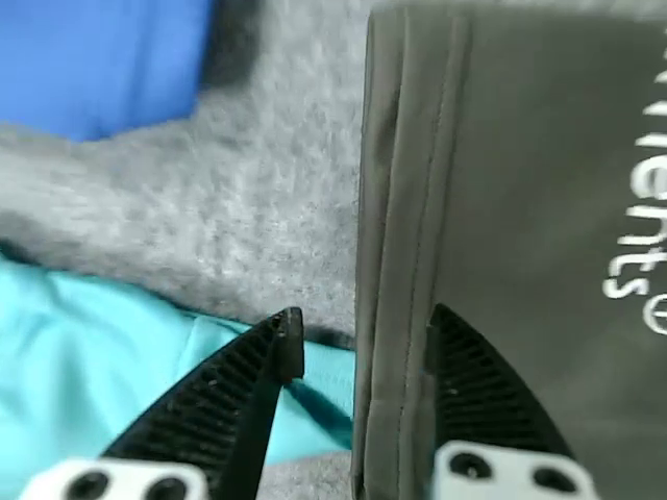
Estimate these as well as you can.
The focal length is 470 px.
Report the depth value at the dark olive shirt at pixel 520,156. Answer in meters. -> 0.129 m
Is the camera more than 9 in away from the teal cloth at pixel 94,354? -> No
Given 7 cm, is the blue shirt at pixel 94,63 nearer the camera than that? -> No
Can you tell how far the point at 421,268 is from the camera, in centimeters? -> 13.7 cm
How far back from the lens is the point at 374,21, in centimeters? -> 12.4 cm
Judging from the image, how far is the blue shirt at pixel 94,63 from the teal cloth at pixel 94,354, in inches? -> 3.3 in
